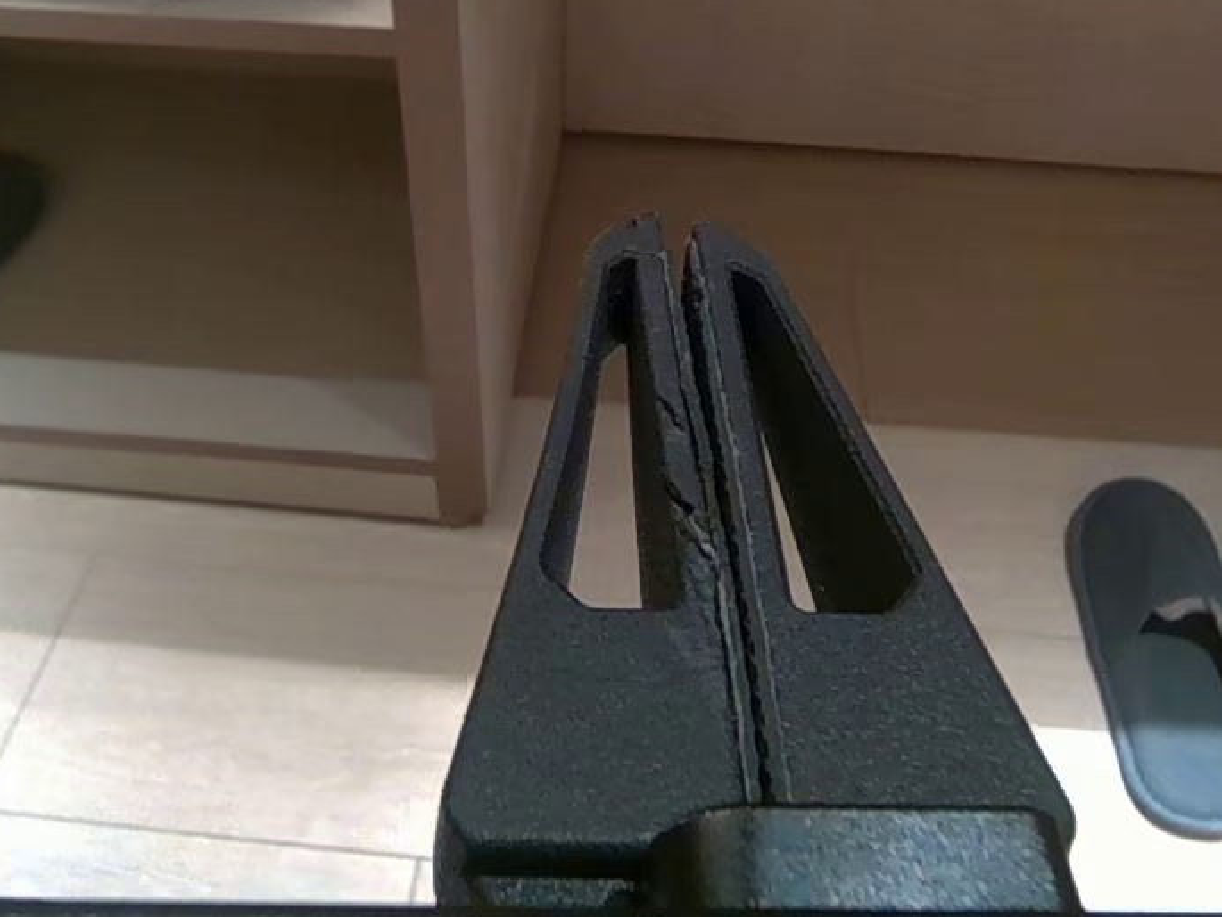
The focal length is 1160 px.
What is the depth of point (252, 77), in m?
1.18
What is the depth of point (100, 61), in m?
1.20
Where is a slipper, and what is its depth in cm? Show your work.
Pixel: (1156, 598)
Edge pixels: (1126, 480), (1215, 835)
Size in the image = √((1215 - 1126)² + (835 - 480)²) = 366 px
Real size ≈ 25.9 cm
Depth = focal length × real size / size in the image = 1160 × 25.9 / 366 = 82.1 cm
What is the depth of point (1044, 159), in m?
1.22
